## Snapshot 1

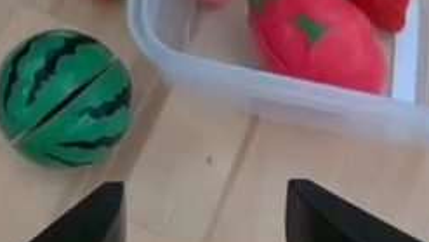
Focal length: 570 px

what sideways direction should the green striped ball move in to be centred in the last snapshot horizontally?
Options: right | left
right
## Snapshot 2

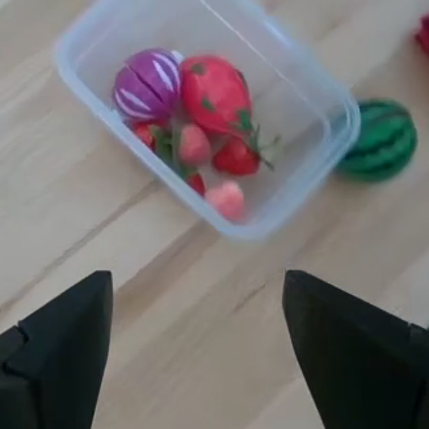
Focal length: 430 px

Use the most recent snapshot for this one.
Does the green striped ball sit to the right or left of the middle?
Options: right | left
right
